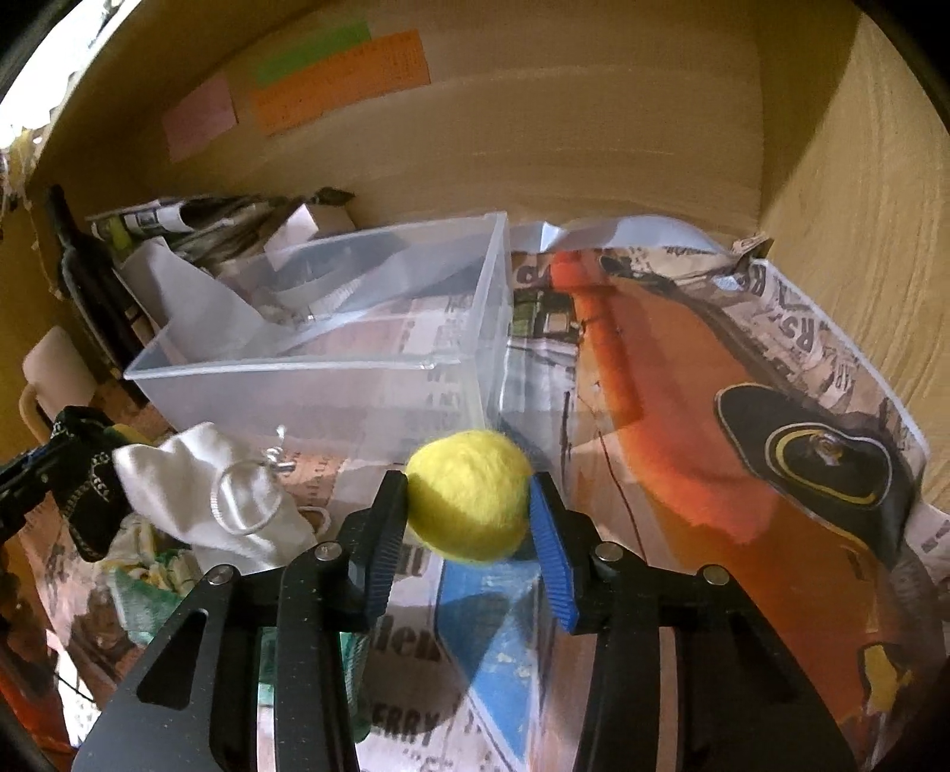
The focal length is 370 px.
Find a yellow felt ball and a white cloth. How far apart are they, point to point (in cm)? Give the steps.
Yellow felt ball: at (466, 478), depth ~ 11.5 cm
White cloth: at (166, 481), depth ~ 9.5 cm
Offset across the image ~ 10.7 cm
Depth offset = 11.5 - 9.5 = 2.0 cm
Straight-line distance = sqrt(offset across the image**2 + depth offset**2) = sqrt(10.7**2 + 2.0**2) = 10.9 cm
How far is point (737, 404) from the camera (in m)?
0.173
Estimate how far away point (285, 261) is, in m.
0.281
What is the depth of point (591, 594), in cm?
6.6
